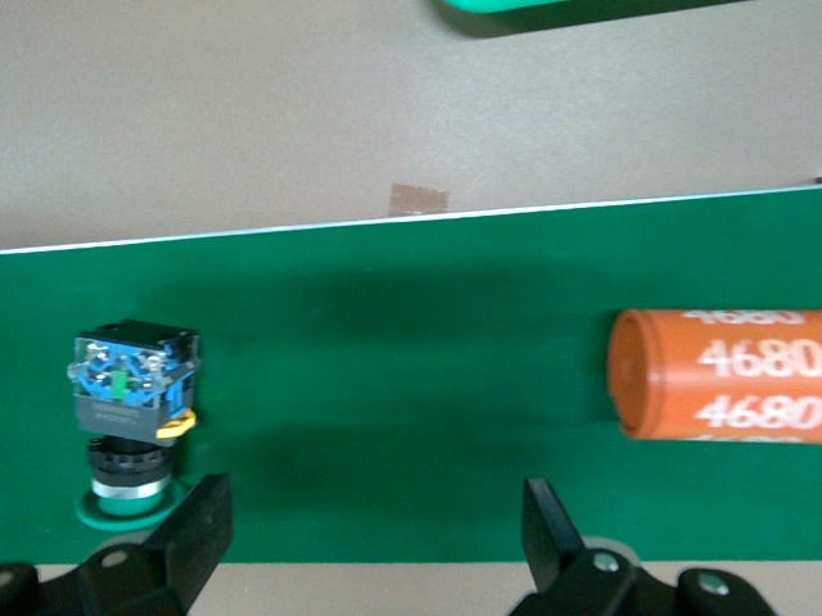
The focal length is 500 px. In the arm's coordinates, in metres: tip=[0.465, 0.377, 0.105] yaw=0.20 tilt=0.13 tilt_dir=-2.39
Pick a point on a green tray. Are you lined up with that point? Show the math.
Green tray: at (401, 368)
Spot straight below the gripper: (398, 435)
Error right in the image ≈ 0.002 m
Error up in the image ≈ 0.028 m
Image right, in the arm's axes = (cos(yaw), sin(yaw)) = (cos(0.20), sin(0.20)) = (0.980, 0.199)
Image up, in the arm's axes = (-sin(yaw), cos(yaw)) = (-0.199, 0.980)
Move = error right × image right + error up × image up = 0.002 × (0.980, 0.199) + 0.028 × (-0.199, 0.980) = (-0.004, 0.028) m
Goal = tip + move = (0.465, 0.377) + (-0.004, 0.028) = (0.461, 0.405) m
Distance to move = √((-0.004)² + 0.028²) = 0.028 m
Lined up (within 0.02 m)? 0.028 ≥ 0.02, so no
